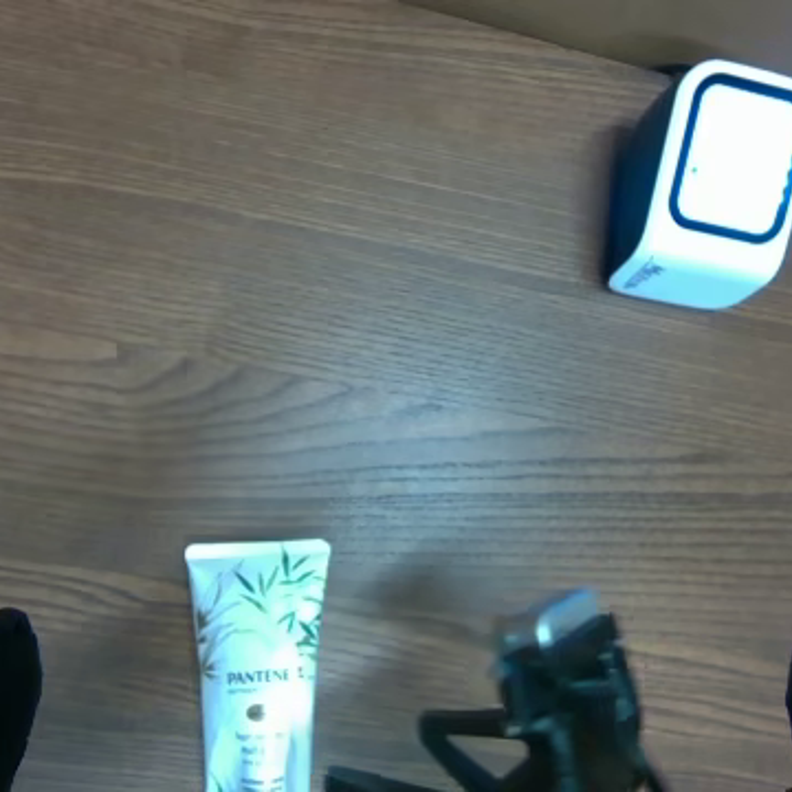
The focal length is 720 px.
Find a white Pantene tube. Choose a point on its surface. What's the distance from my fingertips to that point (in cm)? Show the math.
Where the fingertips would meet: pixel (396, 651), depth: about 9.5 cm
White Pantene tube: pixel (260, 663), depth: about 36.8 cm
Forward = object depth - fingertip depth = 36.8 - 9.5 = 27.3 cm
Right of the fingertips: about -7.3 cm
Down from the fingertips: about 10.3 cm
Total distance = sqrt(forward^2 + right^2 + down^2) = sqrt(27.3^2 + (-7.3)^2 + 10.3^2) = 30.1 cm
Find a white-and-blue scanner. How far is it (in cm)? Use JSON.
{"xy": [711, 185], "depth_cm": 39.9}
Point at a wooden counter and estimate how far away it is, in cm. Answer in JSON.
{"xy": [137, 289], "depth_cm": 40.3}
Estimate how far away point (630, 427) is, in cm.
44.9
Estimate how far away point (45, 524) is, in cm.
37.7
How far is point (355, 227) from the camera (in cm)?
43.3
